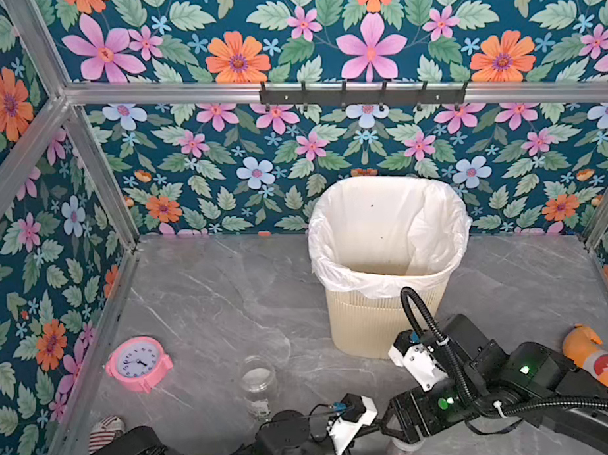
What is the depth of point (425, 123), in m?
1.025
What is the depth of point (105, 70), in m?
0.923
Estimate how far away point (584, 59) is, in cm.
91.2
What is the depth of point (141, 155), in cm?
107.3
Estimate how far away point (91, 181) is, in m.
1.088
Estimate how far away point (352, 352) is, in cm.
100.4
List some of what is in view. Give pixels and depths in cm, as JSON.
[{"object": "white plastic bin liner", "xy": [385, 237], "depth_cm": 98.4}, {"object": "black hook rail", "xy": [302, 95], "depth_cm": 93.4}]
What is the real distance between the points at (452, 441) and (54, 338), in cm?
80.2
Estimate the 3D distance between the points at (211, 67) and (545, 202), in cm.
82.4
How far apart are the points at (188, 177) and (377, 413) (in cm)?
73.1
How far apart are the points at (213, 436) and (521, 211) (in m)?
0.888
